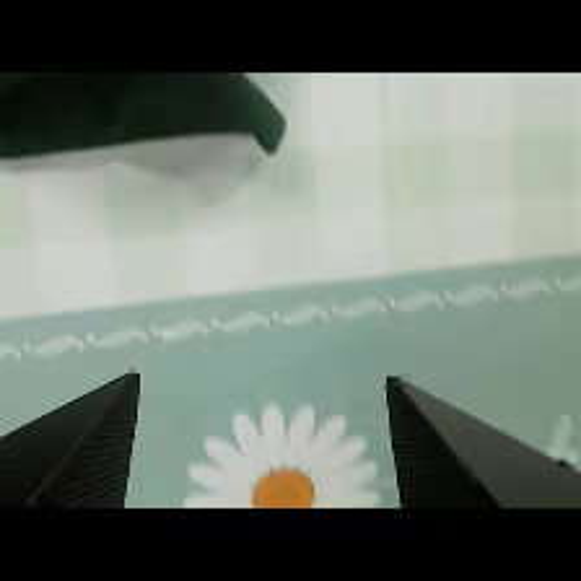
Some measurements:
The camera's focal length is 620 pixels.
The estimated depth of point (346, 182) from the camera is 35.9 centimetres.
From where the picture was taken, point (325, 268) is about 36.4 centimetres away.
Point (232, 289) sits 35.8 centimetres from the camera.
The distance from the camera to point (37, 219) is 33.9 centimetres.
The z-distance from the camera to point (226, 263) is 35.6 centimetres.
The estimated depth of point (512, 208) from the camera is 37.5 centimetres.
